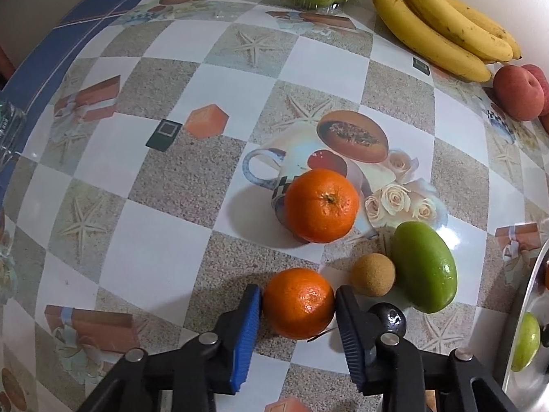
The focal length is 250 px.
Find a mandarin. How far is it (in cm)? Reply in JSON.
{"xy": [298, 303], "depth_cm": 10.8}
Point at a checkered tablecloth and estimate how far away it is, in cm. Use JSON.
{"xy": [160, 231], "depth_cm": 13.7}
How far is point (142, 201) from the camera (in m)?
0.139
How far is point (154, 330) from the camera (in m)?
0.123
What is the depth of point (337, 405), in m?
0.125
